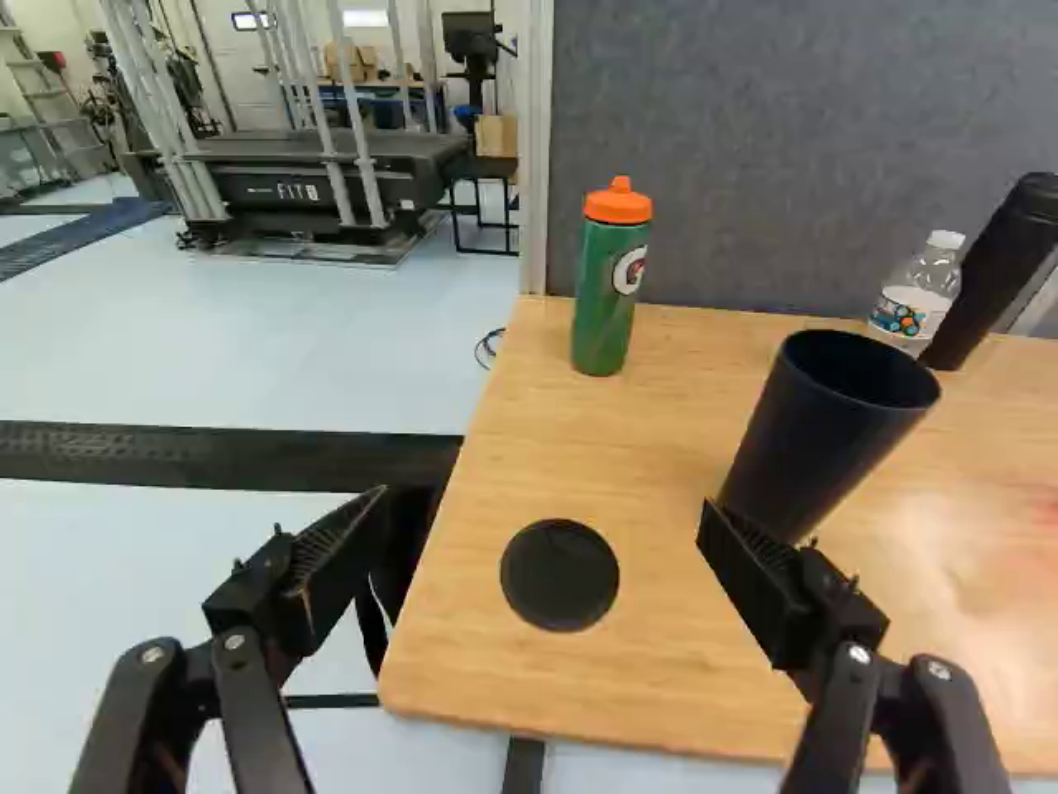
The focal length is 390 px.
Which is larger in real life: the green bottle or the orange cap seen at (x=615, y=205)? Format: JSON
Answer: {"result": "green bottle"}
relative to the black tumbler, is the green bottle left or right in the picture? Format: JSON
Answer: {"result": "left"}
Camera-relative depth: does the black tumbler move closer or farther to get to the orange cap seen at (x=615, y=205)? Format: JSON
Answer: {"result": "farther"}
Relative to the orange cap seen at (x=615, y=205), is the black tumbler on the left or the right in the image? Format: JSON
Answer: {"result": "right"}
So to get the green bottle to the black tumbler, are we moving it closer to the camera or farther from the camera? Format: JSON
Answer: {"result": "closer"}
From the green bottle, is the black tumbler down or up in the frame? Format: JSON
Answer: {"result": "down"}
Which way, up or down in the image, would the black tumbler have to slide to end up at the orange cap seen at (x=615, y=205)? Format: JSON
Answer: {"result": "up"}
